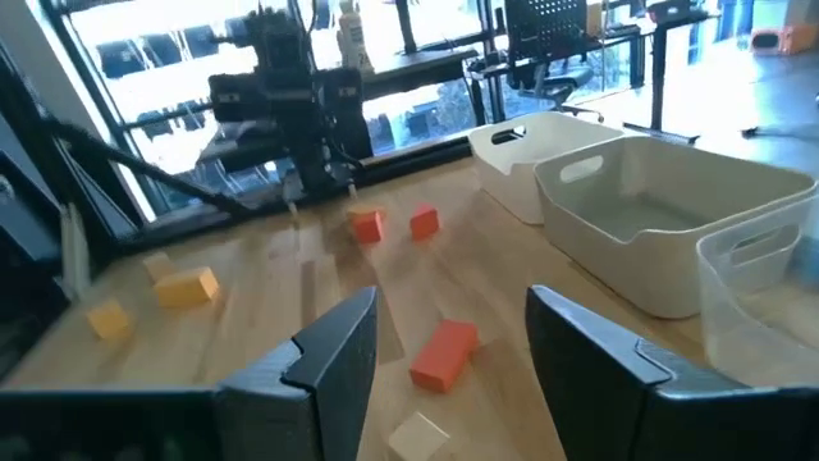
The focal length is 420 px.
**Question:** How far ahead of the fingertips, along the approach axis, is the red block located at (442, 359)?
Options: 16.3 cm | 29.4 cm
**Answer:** 16.3 cm

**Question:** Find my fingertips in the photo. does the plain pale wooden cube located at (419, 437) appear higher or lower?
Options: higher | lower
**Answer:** lower

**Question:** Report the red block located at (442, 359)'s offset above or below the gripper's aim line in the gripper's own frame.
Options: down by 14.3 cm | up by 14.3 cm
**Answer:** down by 14.3 cm

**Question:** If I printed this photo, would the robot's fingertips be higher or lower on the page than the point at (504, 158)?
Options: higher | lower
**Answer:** lower

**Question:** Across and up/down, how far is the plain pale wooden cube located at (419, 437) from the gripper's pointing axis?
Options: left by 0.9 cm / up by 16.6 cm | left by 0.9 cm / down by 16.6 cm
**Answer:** left by 0.9 cm / down by 16.6 cm

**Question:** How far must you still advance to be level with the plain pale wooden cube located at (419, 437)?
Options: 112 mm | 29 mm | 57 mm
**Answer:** 112 mm

